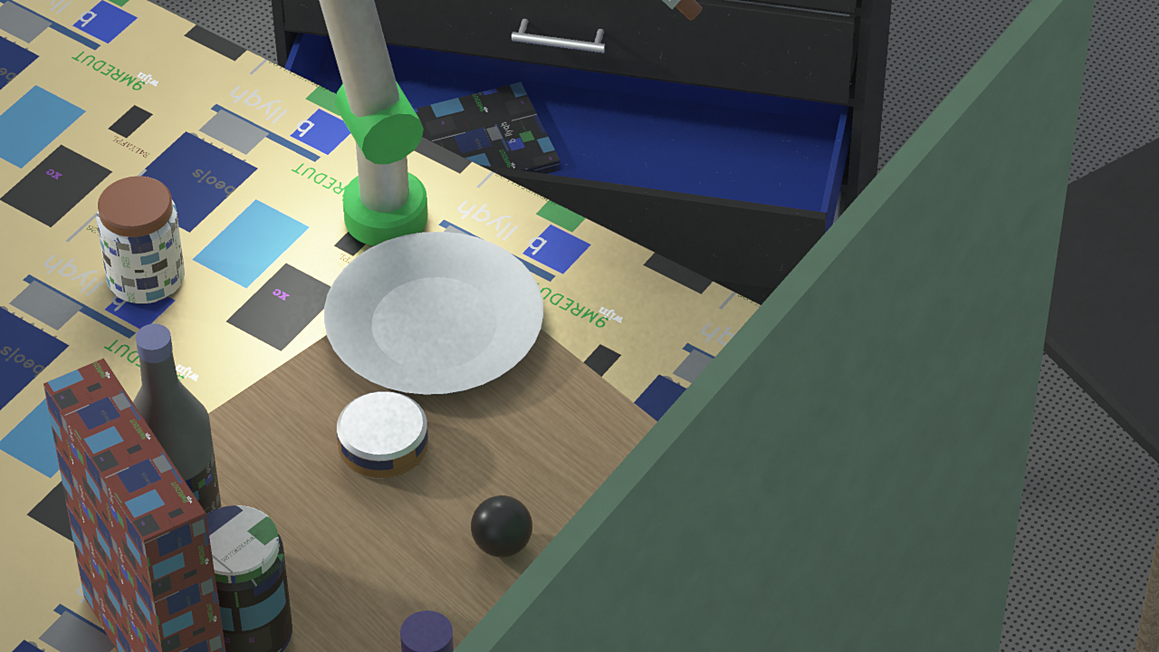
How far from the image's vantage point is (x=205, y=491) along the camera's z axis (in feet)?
9.696

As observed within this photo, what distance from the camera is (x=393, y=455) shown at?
121.87 inches

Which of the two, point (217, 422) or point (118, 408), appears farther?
point (217, 422)

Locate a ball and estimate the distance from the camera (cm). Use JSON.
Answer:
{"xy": [502, 526], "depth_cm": 301.6}

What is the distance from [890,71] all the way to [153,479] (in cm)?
230.9

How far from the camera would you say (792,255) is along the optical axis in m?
4.072

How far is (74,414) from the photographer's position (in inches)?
109.65

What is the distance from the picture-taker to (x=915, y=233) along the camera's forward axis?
262.2 centimetres

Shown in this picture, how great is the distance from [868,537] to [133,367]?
77.7cm

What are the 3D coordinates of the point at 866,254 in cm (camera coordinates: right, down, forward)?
(22.0, -5.4, 254.7)

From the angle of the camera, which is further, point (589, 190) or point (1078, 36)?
point (589, 190)

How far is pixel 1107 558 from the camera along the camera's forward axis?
166.95 inches

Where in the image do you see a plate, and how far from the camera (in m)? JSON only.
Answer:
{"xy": [433, 312], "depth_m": 3.255}

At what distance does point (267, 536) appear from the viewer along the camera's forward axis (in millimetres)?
2898

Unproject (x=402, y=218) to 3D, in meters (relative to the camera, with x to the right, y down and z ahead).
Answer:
(-0.175, -0.106, 3.298)

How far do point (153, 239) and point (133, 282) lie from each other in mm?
60

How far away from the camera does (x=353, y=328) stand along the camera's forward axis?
3.233 metres

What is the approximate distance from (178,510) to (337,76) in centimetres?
173.1

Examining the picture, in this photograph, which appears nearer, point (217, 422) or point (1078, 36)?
point (1078, 36)
